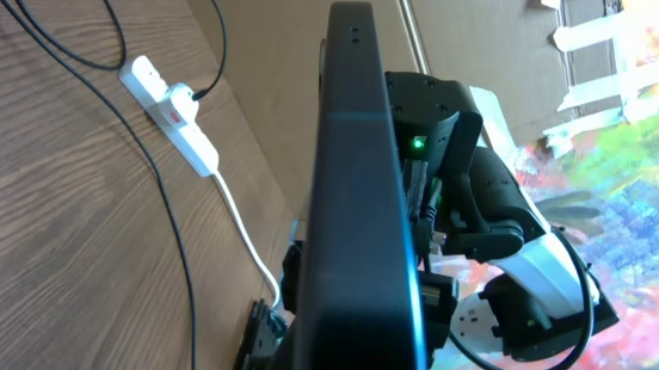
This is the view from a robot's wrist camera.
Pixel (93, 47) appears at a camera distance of 497 mm.
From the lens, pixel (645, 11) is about 847 mm away.
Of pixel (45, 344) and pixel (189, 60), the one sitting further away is pixel (189, 60).
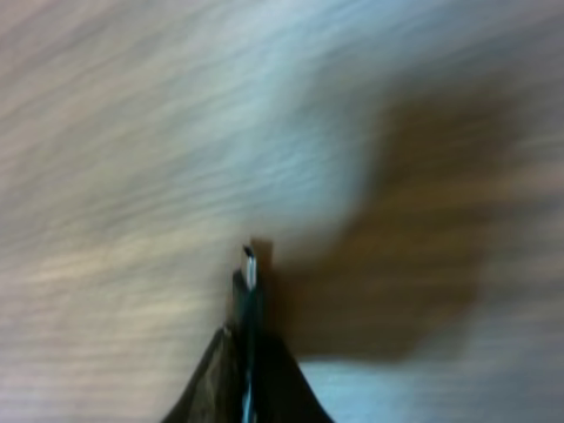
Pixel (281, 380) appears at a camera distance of 66 mm.
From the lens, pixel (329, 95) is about 82 mm away.
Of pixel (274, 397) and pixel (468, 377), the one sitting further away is pixel (468, 377).
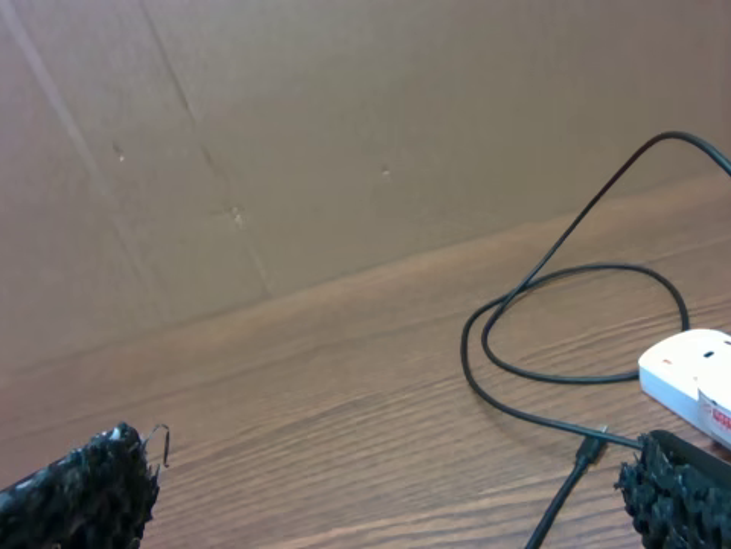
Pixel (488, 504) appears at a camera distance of 287 mm.
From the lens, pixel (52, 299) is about 674 mm away.
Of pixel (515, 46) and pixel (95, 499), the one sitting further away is pixel (515, 46).
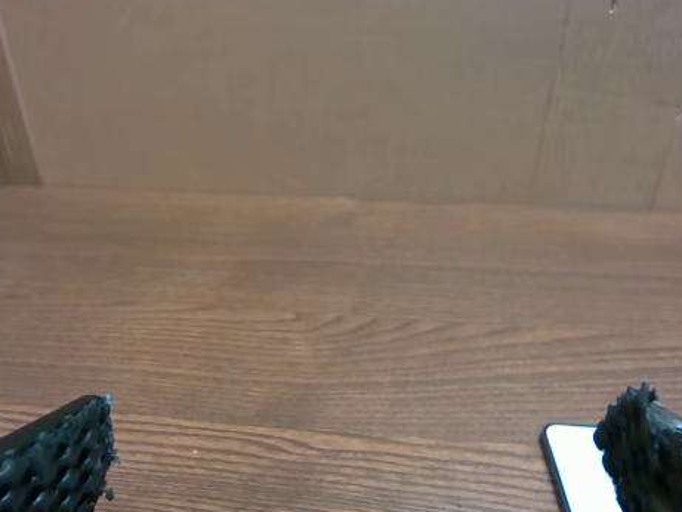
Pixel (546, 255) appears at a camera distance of 487 mm.
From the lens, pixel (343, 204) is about 602 mm away.
